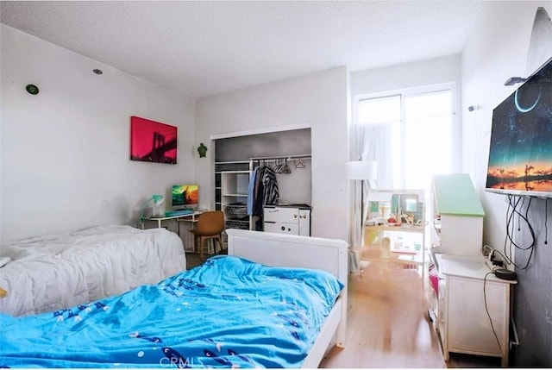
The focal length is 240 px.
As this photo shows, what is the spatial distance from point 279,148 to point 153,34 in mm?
2294

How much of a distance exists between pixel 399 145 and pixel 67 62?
428 centimetres

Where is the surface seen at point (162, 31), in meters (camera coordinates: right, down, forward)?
(-1.18, -1.59, 2.52)

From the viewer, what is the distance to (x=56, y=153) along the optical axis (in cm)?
275

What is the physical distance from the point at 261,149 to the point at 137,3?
8.33 feet

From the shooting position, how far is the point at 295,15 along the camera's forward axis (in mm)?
2277

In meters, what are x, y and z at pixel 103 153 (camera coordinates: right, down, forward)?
(-2.28, -0.41, 3.20)

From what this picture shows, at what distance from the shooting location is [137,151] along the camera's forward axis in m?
3.55

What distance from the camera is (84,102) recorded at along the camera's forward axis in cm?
300

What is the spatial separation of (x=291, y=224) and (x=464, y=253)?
2.11 m

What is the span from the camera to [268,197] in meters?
3.96

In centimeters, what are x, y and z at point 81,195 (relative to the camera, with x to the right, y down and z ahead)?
(-239, 13, 298)

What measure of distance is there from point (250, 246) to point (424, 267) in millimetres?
2246

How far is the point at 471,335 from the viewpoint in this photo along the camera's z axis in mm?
1642

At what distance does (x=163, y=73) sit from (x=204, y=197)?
6.95ft

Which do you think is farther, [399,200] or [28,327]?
[399,200]

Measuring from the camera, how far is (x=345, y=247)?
70.3 inches

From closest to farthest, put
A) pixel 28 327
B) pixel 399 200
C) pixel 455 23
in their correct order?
1. pixel 28 327
2. pixel 455 23
3. pixel 399 200

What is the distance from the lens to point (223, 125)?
4.30 meters

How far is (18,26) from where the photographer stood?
7.96 ft

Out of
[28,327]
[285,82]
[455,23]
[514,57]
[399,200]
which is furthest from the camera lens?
[285,82]

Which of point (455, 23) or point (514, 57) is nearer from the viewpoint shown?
point (514, 57)
